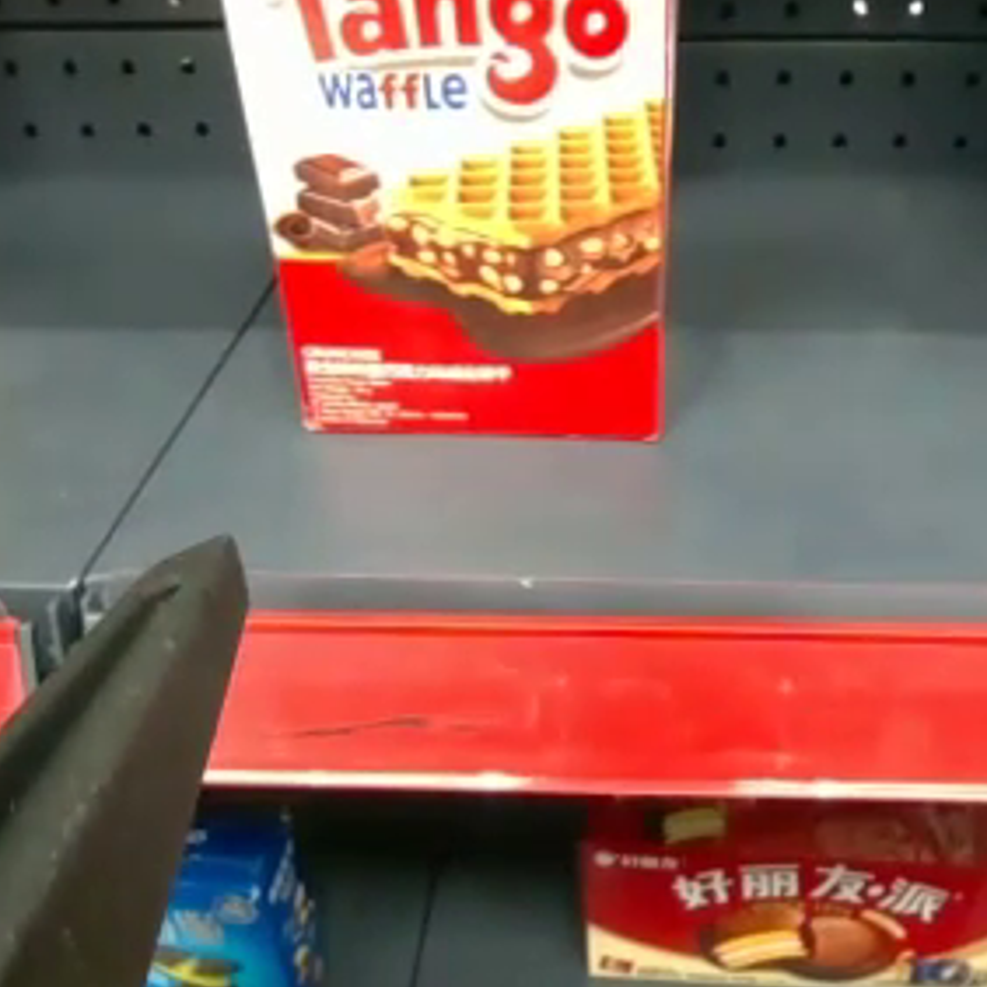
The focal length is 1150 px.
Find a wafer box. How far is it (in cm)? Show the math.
Position in the image: (456, 106)
Edges: (267, 211), (663, 211)
Apparent size = 663 - 267 = 396 px
Real size ≈ 10.1 cm
Distance from the camera = focal length * real size / apparent size = 1150 * 10.1 / 396 = 29.3 cm
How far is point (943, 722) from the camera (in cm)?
26.1
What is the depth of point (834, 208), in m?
0.47
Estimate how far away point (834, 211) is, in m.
0.47
